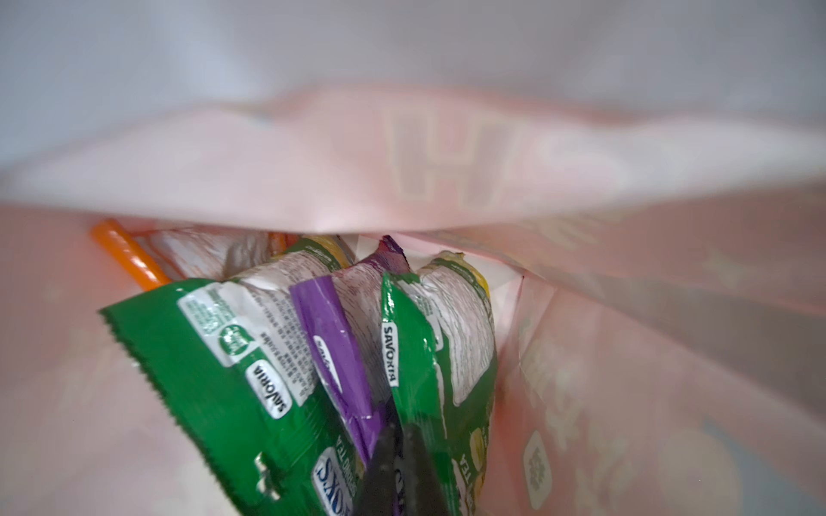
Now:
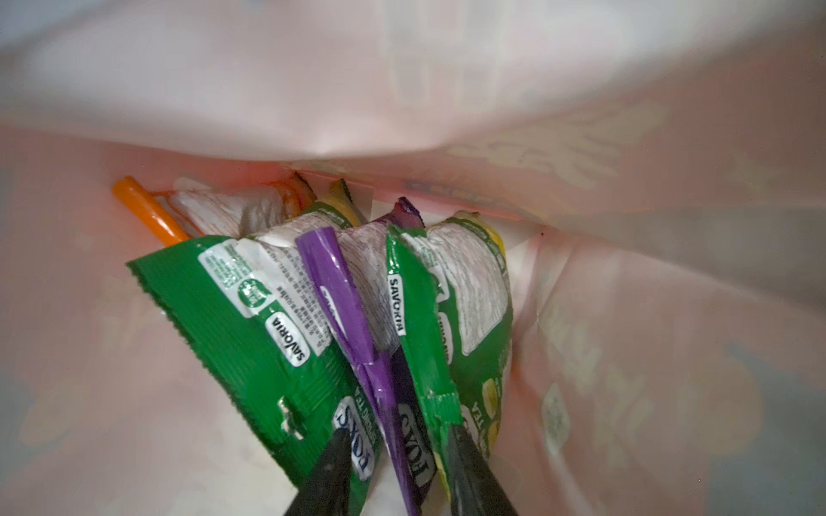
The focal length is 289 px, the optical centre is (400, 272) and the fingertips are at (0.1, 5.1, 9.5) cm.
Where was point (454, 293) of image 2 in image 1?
[448, 342]
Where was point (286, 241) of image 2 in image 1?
[272, 284]
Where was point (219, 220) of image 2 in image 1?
[202, 262]
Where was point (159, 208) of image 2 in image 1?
[139, 250]
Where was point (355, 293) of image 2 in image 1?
[355, 344]
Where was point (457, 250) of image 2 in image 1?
[450, 296]
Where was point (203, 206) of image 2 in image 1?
[186, 247]
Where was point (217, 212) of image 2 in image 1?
[200, 252]
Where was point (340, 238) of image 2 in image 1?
[333, 283]
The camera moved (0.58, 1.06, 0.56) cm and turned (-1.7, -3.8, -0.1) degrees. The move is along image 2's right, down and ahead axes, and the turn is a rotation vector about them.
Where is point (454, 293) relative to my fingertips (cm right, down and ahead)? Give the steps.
Match in image 1: (448, 342)
Lens distortion: small, but non-square pixels can throw off triangulation
Depth: about 11.2 cm
Right of the camera = (x - centre x) * depth / focal length = (454 - 400) * 11.2 / 289 = 2.1 cm
Down from the camera = (y - centre y) * depth / focal length = (293 - 272) * 11.2 / 289 = 0.8 cm
Offset = (right, down, depth) - fingertips = (2.1, 0.8, 11.2) - (0.1, 5.1, 9.5) = (2.0, -4.3, 1.7) cm
Between the fingers? no
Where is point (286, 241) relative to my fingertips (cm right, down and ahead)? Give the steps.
Match in image 1: (272, 284)
Lens distortion: small, but non-square pixels can throw off triangulation
Depth: about 10.1 cm
Right of the camera = (x - centre x) * depth / focal length = (286 - 400) * 10.1 / 289 = -4.0 cm
Down from the camera = (y - centre y) * depth / focal length = (241 - 272) * 10.1 / 289 = -1.1 cm
Offset = (right, down, depth) - fingertips = (-4.0, -1.1, 10.1) - (0.1, 5.1, 9.5) = (-4.1, -6.2, 0.6) cm
Between the fingers? no
